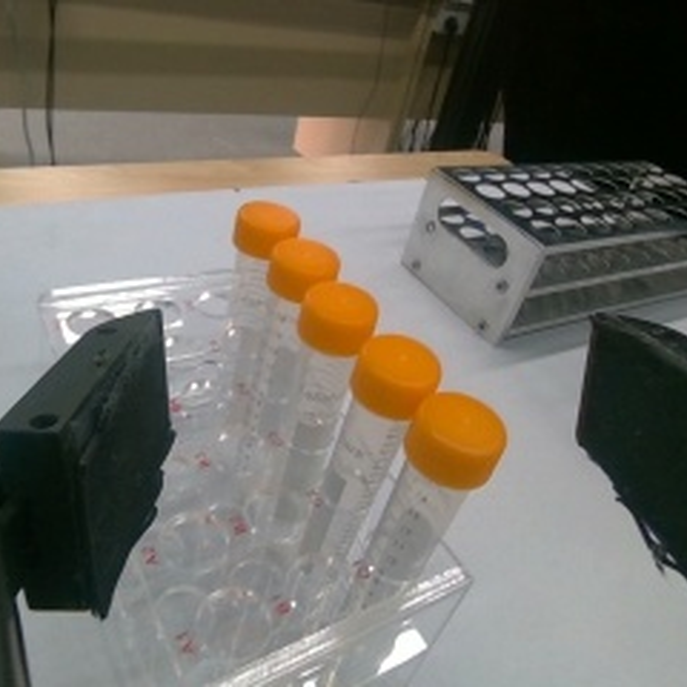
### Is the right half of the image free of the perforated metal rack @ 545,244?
No

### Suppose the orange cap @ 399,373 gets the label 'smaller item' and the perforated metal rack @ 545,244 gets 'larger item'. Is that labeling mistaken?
No

